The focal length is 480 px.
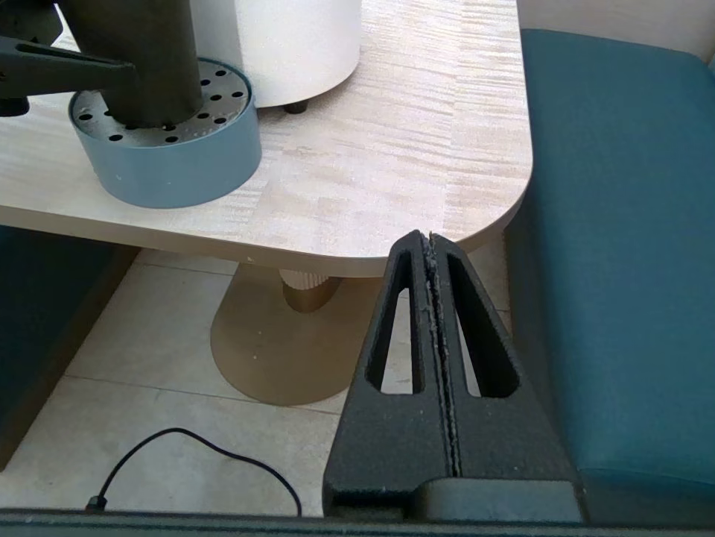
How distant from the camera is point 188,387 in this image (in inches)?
40.44

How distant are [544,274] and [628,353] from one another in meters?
0.181

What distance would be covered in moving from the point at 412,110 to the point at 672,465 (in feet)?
1.611

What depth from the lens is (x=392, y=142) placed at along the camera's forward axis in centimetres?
37.2

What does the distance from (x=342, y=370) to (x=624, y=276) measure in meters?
0.597

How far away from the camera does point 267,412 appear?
99.0 cm

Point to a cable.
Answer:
[242, 458]

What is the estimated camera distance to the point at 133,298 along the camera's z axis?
1.183 meters

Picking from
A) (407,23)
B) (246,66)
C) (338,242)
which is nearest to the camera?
(338,242)

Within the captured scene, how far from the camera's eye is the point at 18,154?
1.175ft

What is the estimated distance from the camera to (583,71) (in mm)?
1090

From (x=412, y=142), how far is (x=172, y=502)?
834 mm

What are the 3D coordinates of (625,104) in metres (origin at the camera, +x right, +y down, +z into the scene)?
(0.571, -0.349, 0.994)

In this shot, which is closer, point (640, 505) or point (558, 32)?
point (640, 505)

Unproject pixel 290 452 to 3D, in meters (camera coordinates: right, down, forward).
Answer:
(-0.130, 0.356, 0.937)

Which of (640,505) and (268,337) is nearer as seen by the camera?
(640,505)

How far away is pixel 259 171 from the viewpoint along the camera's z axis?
0.361m

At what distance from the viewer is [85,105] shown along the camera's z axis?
0.328 metres
